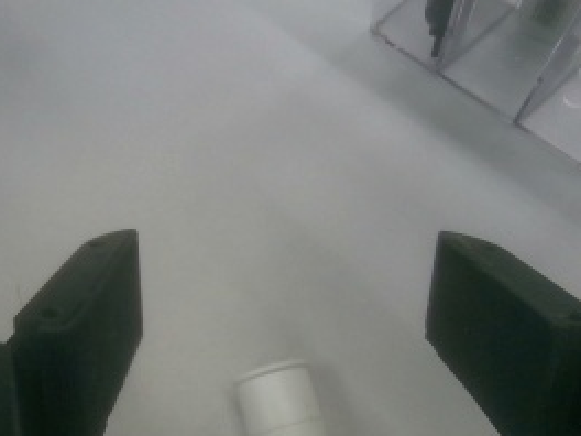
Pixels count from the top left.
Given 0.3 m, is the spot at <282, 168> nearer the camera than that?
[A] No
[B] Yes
B
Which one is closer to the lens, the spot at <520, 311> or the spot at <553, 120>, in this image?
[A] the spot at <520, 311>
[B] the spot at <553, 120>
A
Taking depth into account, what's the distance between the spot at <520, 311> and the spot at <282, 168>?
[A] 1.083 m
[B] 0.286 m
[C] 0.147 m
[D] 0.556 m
C
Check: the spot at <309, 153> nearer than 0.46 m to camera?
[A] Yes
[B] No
A
